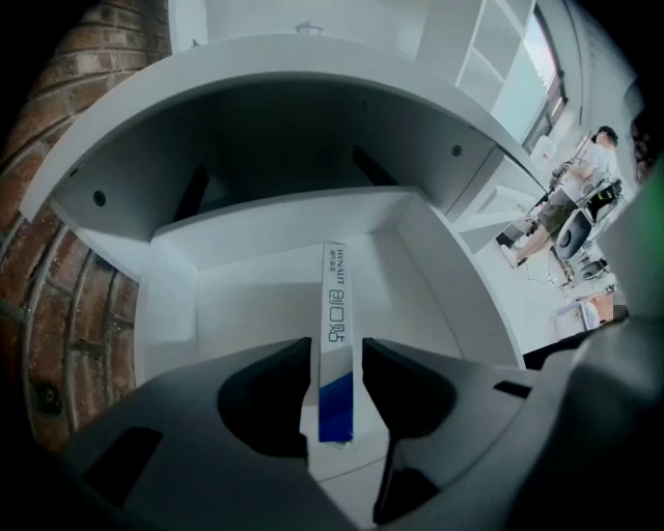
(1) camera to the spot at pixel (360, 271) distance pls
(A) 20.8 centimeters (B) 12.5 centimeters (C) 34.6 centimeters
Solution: A
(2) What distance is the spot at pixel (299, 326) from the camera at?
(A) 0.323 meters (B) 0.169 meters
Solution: B
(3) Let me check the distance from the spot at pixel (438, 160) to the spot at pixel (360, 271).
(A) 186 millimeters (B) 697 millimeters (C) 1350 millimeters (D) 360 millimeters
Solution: A
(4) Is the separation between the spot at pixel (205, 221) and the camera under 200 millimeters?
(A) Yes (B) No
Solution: A
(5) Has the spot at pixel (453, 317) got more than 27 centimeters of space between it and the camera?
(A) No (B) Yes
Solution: A
